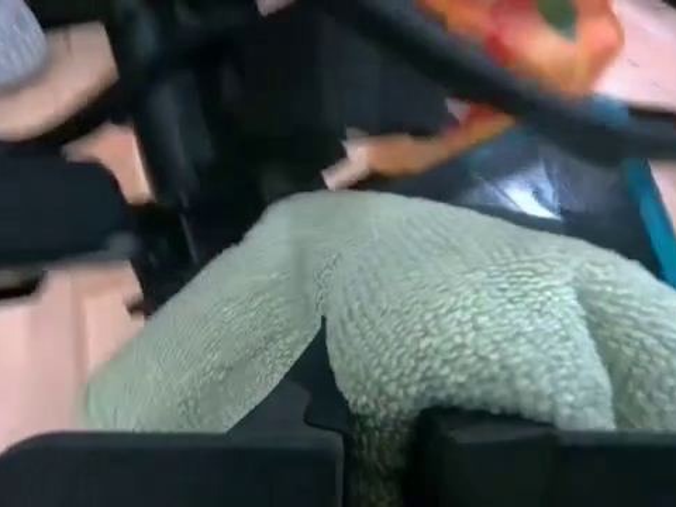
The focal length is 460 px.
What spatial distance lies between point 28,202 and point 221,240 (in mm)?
48

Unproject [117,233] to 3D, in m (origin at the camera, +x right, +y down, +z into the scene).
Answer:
(-0.057, -0.005, 0.115)

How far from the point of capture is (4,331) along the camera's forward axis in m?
0.24

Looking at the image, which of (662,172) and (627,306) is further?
(662,172)

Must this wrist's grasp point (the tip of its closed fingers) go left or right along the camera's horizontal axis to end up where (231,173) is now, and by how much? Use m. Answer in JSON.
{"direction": "left", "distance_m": 0.035}

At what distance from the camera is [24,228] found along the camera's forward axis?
103 millimetres

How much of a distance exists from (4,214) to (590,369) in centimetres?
12.0

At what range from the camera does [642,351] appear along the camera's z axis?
0.207 ft

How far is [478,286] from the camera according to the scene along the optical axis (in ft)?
0.22

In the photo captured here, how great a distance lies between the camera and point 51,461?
1.34 inches

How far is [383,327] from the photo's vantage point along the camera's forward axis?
6.8 cm

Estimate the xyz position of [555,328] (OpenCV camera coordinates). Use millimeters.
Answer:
(30, 10, 64)

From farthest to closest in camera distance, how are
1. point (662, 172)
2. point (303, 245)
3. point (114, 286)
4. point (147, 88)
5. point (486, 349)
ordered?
point (662, 172)
point (114, 286)
point (147, 88)
point (303, 245)
point (486, 349)

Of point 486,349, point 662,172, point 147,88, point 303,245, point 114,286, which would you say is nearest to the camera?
point 486,349

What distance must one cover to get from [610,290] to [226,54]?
10.2 cm

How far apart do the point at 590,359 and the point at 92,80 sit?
0.42 metres

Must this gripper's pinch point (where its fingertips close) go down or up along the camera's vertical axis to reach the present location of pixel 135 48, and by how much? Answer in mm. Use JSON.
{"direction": "up", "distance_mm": 75}

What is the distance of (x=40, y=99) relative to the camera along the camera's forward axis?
35.5 cm

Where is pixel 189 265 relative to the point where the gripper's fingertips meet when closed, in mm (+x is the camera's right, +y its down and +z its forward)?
(-47, -16, 18)

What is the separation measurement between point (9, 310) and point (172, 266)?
0.19m

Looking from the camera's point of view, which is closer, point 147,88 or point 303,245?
point 303,245

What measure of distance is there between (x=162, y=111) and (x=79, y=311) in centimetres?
17.8

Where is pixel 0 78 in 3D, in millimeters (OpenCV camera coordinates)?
(-279, -145, 360)

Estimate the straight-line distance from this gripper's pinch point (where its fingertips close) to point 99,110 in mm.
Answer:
98

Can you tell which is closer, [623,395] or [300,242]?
[623,395]

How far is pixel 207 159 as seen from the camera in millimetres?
124

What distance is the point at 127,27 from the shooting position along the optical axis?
12.2 centimetres
